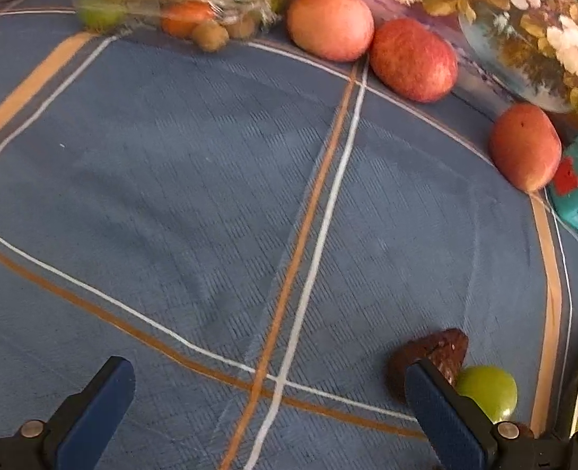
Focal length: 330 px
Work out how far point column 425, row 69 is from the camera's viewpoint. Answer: roughly 21.3 cm
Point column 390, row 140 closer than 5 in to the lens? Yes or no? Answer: no
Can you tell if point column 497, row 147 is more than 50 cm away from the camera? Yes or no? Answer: no
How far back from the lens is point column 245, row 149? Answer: roughly 17.4 cm
